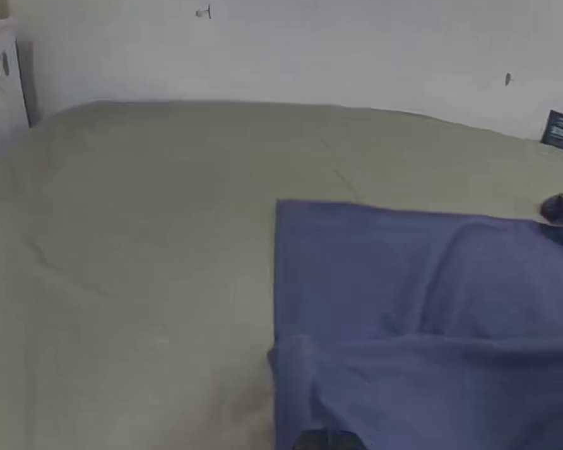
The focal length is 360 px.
[request] Give me the range from the camera to the point at <47, 238>. Report lengths in inches. Roughly is fine. Number only.
[reply] 17
[request] Which of the two, the point at <489, 175> or the point at <522, 140>, is further from the camera?
[reply] point at <522, 140>
[request] In this image, is the point at <454, 60> over 20 in away from the camera?
[reply] Yes.
[request] camera to the point at <132, 312> distance pls
Report lengths in inches. Roughly is fine. Number only.
[reply] 13
[request] nearer the camera? the point at <377, 418> or the point at <303, 282>
[reply] point at <377, 418>
[request] Estimate, in the real 3D scene, the distance from the point at <522, 140> to the point at <47, 238>. Report lengths in inches. Roughly is fine. Number only.
[reply] 51
